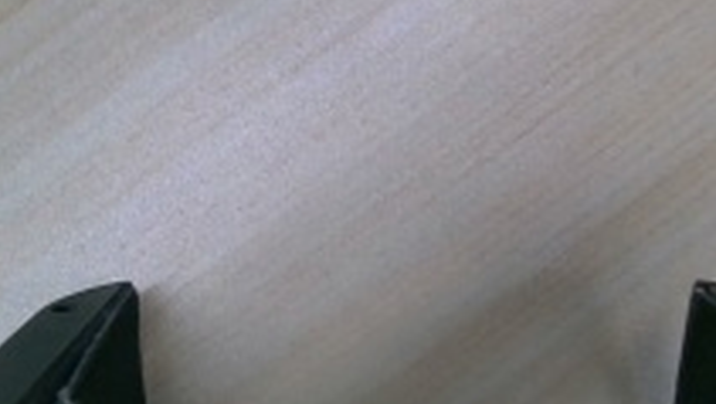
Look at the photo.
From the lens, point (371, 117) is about 4 inches away.
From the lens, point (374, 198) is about 4 inches away.
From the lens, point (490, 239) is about 4 inches away.
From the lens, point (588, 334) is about 4 inches away.
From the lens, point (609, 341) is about 4 inches away.
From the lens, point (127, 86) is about 4 inches away.
